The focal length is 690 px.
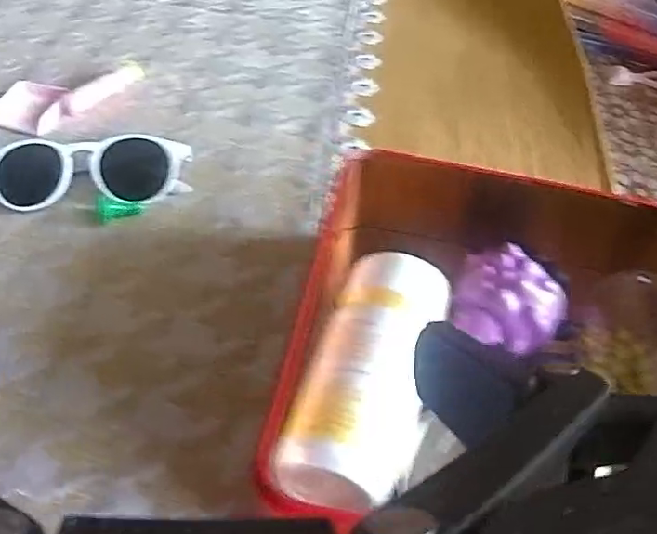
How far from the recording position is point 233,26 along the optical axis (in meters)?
0.520

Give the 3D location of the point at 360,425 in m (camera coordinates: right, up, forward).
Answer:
(0.012, -0.056, 0.241)

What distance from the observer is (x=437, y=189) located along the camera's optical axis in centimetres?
33.6

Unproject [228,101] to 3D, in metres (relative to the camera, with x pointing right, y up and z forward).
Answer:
(-0.067, 0.111, 0.452)

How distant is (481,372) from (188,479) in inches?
7.95

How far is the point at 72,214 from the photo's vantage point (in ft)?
1.220

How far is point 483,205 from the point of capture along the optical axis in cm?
33.9

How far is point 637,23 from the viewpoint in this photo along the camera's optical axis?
0.509m

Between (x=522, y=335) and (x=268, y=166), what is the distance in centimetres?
19.3

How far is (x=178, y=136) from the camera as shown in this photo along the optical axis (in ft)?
1.391

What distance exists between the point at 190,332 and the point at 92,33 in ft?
0.996

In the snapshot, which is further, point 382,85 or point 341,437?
point 382,85

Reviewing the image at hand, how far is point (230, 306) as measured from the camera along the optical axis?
13.38 inches

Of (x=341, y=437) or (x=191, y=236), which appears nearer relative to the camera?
(x=341, y=437)

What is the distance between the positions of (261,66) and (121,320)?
238mm

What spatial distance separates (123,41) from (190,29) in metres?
0.055

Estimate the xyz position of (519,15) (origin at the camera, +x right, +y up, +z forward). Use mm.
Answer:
(165, 201, 534)

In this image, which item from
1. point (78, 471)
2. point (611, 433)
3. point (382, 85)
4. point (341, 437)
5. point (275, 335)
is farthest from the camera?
point (382, 85)

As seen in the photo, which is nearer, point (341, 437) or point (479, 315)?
point (341, 437)

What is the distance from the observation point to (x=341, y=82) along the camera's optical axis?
47.5cm

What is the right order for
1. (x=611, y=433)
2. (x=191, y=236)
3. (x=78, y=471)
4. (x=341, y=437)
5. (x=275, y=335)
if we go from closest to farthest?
(x=611, y=433), (x=341, y=437), (x=78, y=471), (x=275, y=335), (x=191, y=236)

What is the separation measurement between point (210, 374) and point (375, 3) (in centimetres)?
38.2

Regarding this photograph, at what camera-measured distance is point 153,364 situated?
31.3 centimetres
